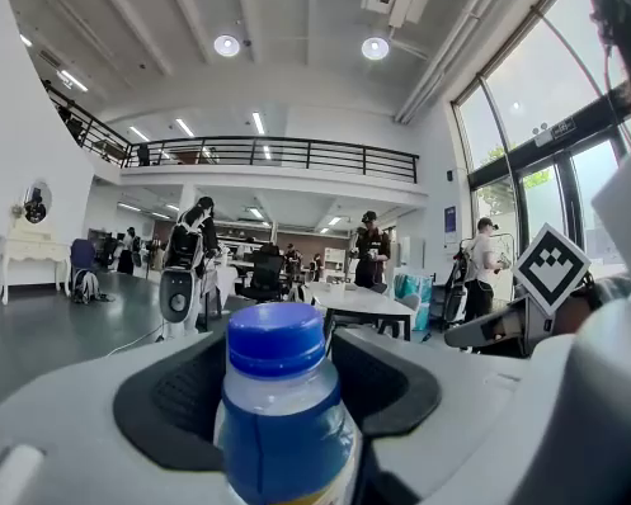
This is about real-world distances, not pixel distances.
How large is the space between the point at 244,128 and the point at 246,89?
2233 mm

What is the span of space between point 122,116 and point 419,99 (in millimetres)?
8838

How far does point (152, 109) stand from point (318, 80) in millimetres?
5029

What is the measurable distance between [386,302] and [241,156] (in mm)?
4447

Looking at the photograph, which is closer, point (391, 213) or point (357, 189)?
point (357, 189)

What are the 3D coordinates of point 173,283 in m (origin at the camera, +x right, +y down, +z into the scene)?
(-1.171, 0.284, 1.320)

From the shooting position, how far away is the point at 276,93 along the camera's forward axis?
4.037 m

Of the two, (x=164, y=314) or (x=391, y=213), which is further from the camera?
(x=391, y=213)

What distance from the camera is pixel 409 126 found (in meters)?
4.415

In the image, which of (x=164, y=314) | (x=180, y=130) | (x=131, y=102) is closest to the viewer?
(x=164, y=314)

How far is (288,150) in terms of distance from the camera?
412.0cm

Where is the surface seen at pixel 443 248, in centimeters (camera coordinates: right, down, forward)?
(249.6, -5.6, 351.0)

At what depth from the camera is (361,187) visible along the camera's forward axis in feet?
12.894

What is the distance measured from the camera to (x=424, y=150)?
13.184 ft

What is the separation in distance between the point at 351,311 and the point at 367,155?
13.762 ft

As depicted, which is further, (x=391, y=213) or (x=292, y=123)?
(x=391, y=213)

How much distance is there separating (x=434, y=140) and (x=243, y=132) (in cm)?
635.7

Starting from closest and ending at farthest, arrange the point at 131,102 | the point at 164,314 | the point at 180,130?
the point at 164,314, the point at 131,102, the point at 180,130

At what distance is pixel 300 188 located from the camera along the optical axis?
12.418ft

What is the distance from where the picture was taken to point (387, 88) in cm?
417.1

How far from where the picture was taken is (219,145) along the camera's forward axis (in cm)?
388.9

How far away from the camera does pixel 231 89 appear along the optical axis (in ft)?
12.633

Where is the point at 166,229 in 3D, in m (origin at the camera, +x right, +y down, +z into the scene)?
(-5.781, -0.870, 6.065)
